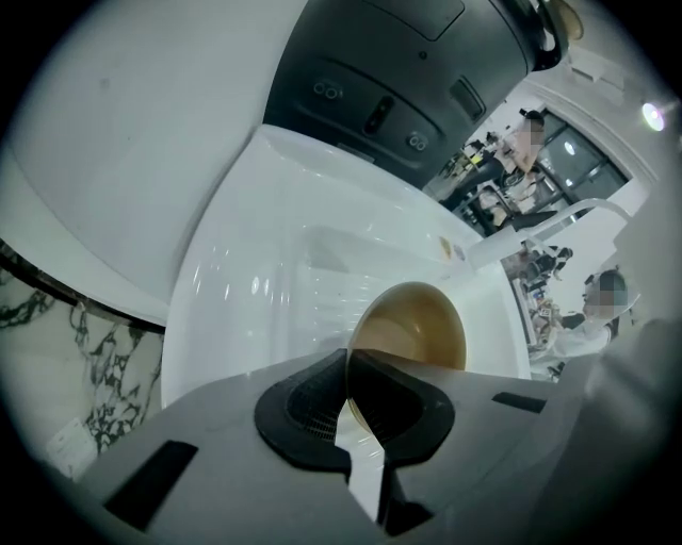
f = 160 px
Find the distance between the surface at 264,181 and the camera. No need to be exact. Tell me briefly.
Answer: It's about 5 inches away.
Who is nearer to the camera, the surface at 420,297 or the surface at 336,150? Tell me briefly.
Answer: That's the surface at 420,297.
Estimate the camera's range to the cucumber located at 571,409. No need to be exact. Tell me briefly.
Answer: I can't see the cucumber here.
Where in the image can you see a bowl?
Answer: 411,326
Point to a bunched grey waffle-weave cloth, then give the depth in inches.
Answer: I can't tell, because I don't see any bunched grey waffle-weave cloth.
